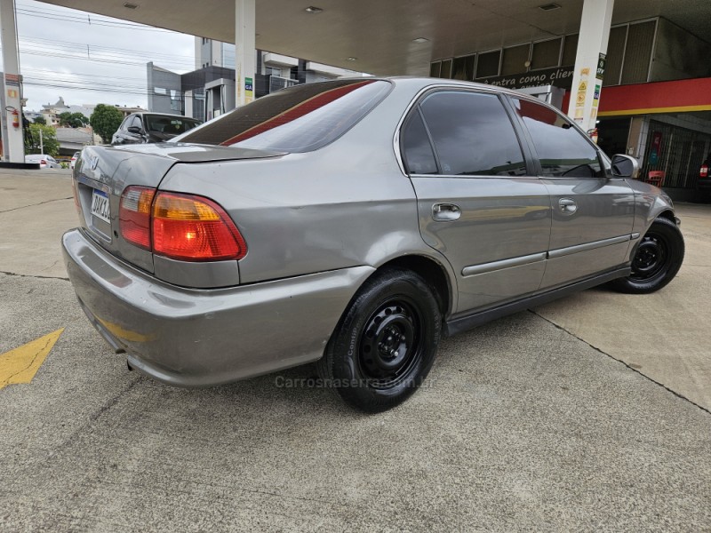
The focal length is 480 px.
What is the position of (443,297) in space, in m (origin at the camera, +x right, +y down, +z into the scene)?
(0.46, 0.16, 2.49)

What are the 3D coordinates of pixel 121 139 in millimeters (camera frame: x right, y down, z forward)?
(-4575, -2491, 9289)

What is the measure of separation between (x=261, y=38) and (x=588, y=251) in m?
17.1

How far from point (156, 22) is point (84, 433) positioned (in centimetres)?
1806

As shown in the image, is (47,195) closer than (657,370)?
No

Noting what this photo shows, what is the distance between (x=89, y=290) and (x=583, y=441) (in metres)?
2.27

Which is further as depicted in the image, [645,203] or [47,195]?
[47,195]

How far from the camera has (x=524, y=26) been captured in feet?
46.9

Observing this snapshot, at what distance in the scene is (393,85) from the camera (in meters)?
2.35

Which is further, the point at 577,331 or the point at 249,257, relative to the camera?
the point at 577,331

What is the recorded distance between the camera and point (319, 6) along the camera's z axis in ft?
43.3

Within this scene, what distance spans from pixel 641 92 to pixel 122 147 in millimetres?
14457

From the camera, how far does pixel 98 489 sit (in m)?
1.73

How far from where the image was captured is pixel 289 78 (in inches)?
1913

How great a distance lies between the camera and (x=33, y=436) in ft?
6.64

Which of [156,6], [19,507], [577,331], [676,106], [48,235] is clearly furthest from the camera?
[156,6]

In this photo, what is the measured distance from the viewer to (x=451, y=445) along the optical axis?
2062 millimetres

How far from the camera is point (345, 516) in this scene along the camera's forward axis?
5.43 ft

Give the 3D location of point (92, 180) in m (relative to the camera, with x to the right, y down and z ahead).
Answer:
(-1.19, -0.39, 2.16)

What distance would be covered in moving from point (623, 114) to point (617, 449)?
14.0 metres

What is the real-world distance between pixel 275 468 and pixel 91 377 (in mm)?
1285

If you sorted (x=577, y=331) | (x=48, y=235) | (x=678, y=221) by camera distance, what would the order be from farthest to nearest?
(x=48, y=235)
(x=678, y=221)
(x=577, y=331)

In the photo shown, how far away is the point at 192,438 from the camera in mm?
2053
